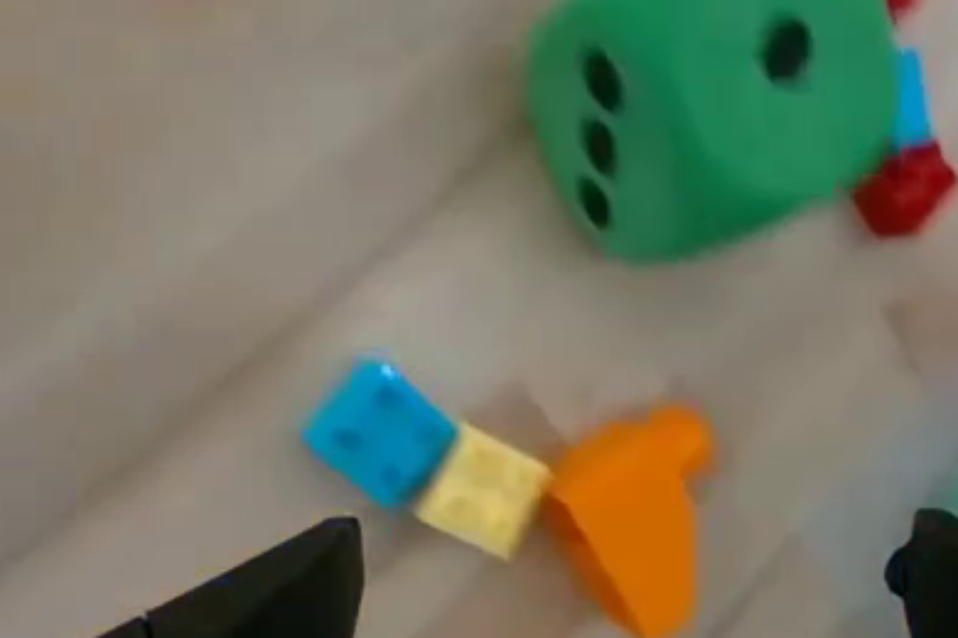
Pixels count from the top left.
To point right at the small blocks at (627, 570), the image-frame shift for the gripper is down.
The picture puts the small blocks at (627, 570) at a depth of 25.1 cm.
